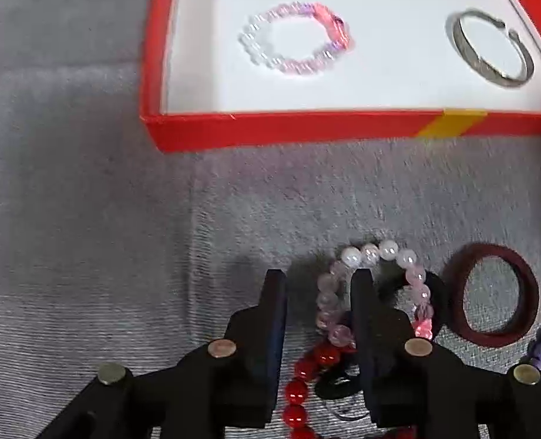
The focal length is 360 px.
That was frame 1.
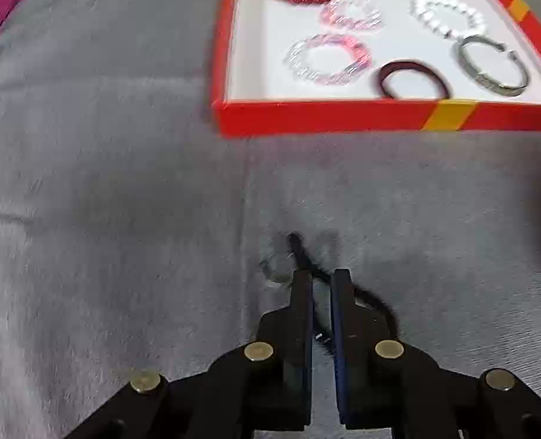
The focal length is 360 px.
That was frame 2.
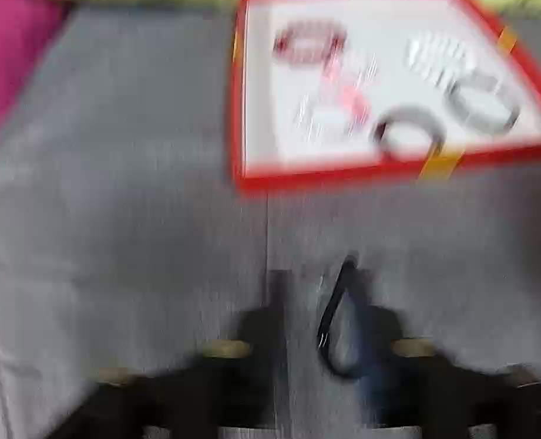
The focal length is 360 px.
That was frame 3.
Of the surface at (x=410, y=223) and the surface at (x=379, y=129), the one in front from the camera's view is the surface at (x=410, y=223).
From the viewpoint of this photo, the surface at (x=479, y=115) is 243 millimeters away.
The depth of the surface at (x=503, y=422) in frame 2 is 51 millimeters.
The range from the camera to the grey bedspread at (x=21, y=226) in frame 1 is 134 millimeters.
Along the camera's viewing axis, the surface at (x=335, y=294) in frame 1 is 133 millimeters out.
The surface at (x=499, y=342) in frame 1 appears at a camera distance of 128 millimeters.
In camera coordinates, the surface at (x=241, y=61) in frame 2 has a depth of 226 millimeters.
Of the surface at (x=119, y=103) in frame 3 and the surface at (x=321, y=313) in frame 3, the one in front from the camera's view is the surface at (x=321, y=313) in frame 3.
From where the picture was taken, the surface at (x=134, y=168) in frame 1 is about 147 millimeters away.
